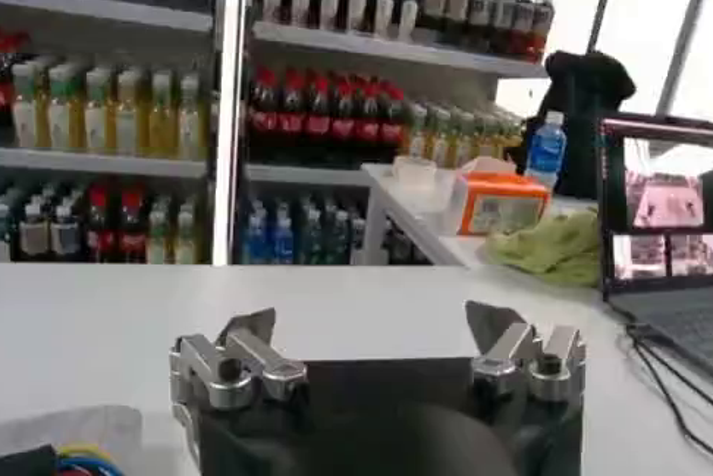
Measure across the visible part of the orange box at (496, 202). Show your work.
Physical size: about 16.2 cm
Opposite edges: (449, 202), (546, 202)
Size in the image = 546 - 449 = 97 px
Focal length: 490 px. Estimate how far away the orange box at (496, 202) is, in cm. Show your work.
Distance from the camera = focal length * physical size / size in the image = 490 * 16.2 / 97 = 81.8 cm
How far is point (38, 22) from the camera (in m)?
1.340
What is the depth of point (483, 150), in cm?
146.8
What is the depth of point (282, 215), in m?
1.409
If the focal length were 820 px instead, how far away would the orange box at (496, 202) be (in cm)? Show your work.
Distance from the camera = focal length * physical size / size in the image = 820 * 16.2 / 97 = 136.9 cm
